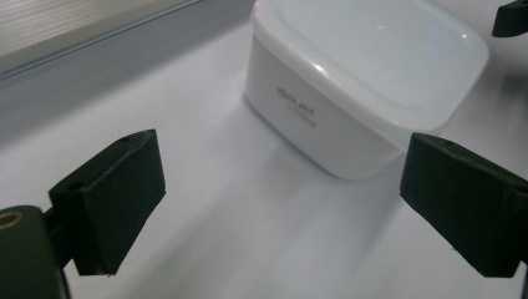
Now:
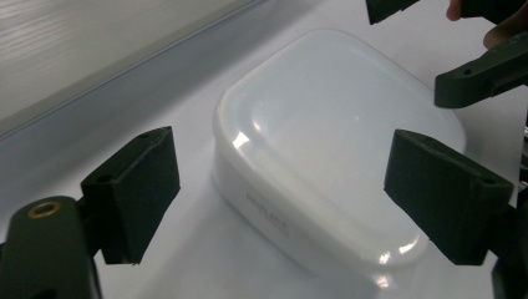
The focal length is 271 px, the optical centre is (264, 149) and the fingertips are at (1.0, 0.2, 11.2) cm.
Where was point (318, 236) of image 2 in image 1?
[344, 104]
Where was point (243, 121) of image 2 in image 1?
[277, 14]
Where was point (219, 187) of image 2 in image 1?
[250, 97]
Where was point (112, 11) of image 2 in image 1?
out of view
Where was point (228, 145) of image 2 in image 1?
[263, 29]
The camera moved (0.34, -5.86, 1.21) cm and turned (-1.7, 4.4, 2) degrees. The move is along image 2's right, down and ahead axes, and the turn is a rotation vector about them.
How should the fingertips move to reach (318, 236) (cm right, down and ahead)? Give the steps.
Match in image 1: (344, 104)
Lens distortion: small
With the camera's turn undone = (344, 104) rotated by (1.7, -4.4, -2) degrees = (320, 94)
Parallax in y = 94 - 236 = -142 px
Pixels from centre = 94 - 149 = -55 px
Depth = (focal length * move down - pixels from centre * move ahead) / parallax = (271 * (-5.86) - (-55) * 1.21) / (-142) = (-1588.06 - (-66.55)) / (-142) = -1521.51 / (-142) = 10.7 cm
Right of the camera = (x - centre x) * depth / focal length = (318 - 264) * 10.7 / 271 = 2.1 cm
Down from the camera = (y - centre y) * depth / focal length = (236 - 149) * 10.7 / 271 = 3.4 cm
Offset = (right, down, depth) - fingertips = (2.1, 3.4, 10.7) - (1.0, 0.2, 11.2) = (1.1, 3.2, -0.5) cm
If I closed now, would that point be between the fingertips? no
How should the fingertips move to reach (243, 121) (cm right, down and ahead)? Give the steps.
Match in image 1: (277, 14)
Lens distortion: small
With the camera's turn undone = (277, 14) rotated by (1.7, -4.4, -2) degrees = (251, 4)
Parallax in y = 4 - 121 = -117 px
Pixels from centre = 4 - 149 = -145 px
Depth = (focal length * move down - pixels from centre * move ahead) / parallax = (271 * (-5.86) - (-145) * 1.21) / (-117) = (-1588.06 - (-175.45)) / (-117) = -1412.61 / (-117) = 12.1 cm
Right of the camera = (x - centre x) * depth / focal length = (243 - 264) * 12.1 / 271 = -0.9 cm
Down from the camera = (y - centre y) * depth / focal length = (121 - 149) * 12.1 / 271 = -1.3 cm
Offset = (right, down, depth) - fingertips = (-0.9, -1.3, 12.1) - (1.0, 0.2, 11.2) = (-1.9, -1.5, 0.9) cm
If I closed now, would that point be between the fingertips? maybe
